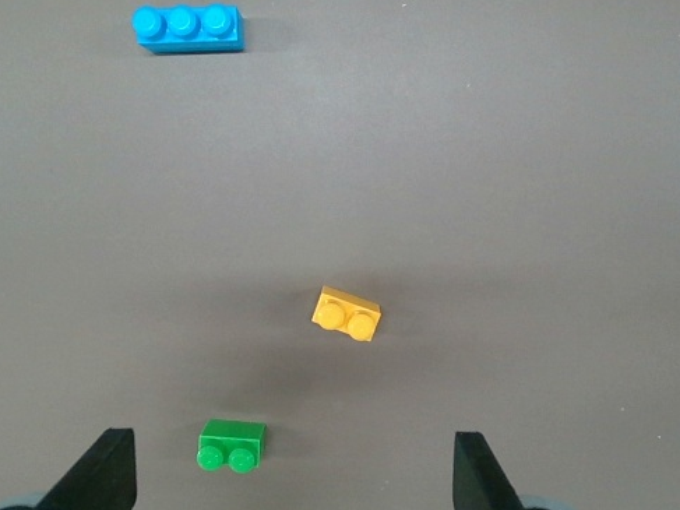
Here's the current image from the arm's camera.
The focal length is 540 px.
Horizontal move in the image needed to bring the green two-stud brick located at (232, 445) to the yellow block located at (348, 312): right.
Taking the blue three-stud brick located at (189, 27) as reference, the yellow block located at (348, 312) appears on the right side in the photo.
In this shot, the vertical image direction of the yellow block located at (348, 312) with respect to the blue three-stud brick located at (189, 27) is down.
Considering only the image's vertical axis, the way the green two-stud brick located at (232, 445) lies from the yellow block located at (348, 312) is down.
